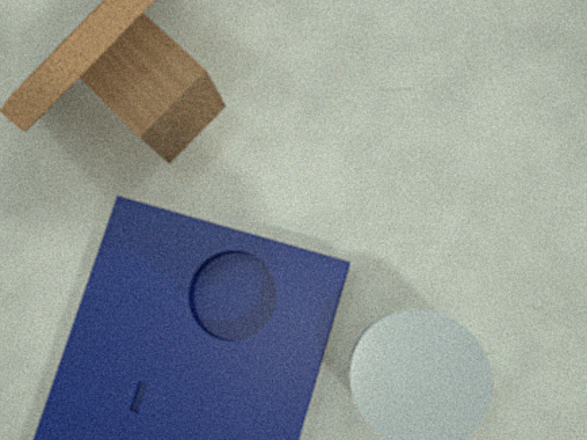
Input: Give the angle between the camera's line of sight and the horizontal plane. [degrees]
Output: approx. 77 deg
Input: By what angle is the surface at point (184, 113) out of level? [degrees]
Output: approx. 90 deg
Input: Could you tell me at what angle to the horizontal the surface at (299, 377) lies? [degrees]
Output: approx. 0 deg
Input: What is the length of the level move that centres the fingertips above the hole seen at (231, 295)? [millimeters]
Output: approx. 72 mm
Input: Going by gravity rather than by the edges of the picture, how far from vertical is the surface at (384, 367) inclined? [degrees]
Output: approx. 90 deg
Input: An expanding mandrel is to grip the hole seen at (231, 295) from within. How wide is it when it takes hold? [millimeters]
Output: approx. 40 mm
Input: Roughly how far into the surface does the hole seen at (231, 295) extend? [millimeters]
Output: approx. 10 mm
